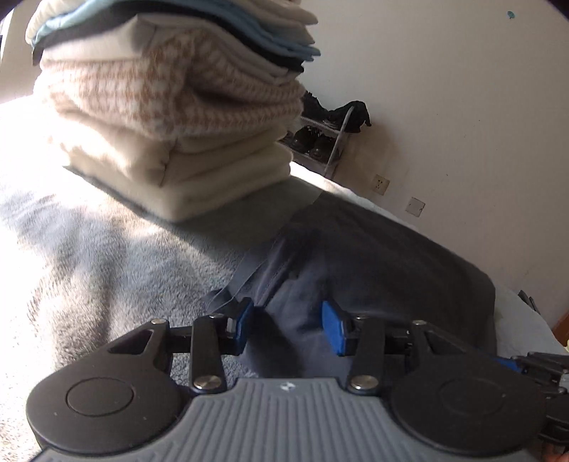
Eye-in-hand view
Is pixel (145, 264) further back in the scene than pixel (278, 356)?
Yes.
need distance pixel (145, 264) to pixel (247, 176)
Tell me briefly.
It comes to 132 millimeters.
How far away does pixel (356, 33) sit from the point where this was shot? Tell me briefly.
That's 932 millimeters.
